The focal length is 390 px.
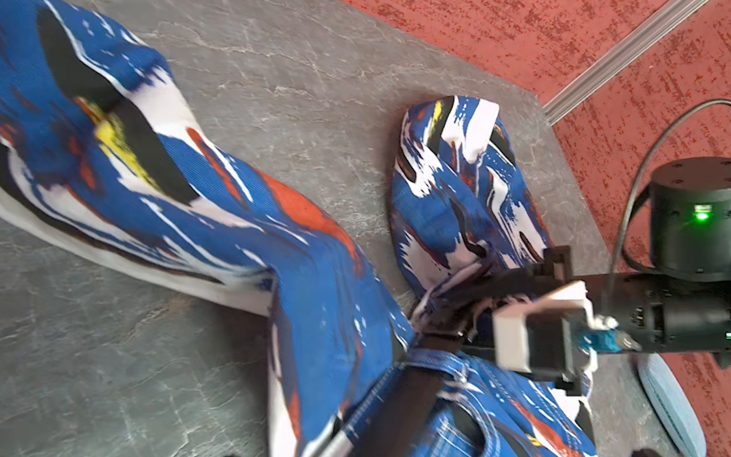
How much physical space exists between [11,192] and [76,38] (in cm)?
8.3

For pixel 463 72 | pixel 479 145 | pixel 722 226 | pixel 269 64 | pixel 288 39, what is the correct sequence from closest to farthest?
pixel 722 226, pixel 269 64, pixel 288 39, pixel 479 145, pixel 463 72

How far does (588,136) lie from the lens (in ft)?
2.620

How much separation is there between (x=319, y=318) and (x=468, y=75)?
0.547 metres

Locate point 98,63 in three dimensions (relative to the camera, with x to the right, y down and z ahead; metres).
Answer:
(-0.142, -0.084, 0.253)

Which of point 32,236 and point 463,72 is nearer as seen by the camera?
point 32,236

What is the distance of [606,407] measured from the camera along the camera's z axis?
0.462 m

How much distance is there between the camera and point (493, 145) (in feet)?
1.625

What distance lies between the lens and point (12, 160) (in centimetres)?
24.2

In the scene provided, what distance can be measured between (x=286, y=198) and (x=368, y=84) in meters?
0.263

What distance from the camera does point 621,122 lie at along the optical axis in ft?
2.432

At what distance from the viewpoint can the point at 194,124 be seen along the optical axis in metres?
0.257

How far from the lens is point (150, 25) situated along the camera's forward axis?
354mm

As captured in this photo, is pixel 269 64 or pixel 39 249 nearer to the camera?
pixel 39 249

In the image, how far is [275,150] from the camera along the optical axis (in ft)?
1.195

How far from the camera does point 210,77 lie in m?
0.363

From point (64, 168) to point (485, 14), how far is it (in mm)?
576

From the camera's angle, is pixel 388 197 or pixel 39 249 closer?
pixel 39 249

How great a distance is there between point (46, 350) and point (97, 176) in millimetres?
84

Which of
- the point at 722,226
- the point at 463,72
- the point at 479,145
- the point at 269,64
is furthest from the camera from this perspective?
the point at 463,72

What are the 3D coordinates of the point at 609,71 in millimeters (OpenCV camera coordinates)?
(505, -305, 754)

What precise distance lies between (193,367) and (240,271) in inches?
2.53

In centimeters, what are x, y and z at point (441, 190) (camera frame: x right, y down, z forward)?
(7.9, -3.5, 39.3)
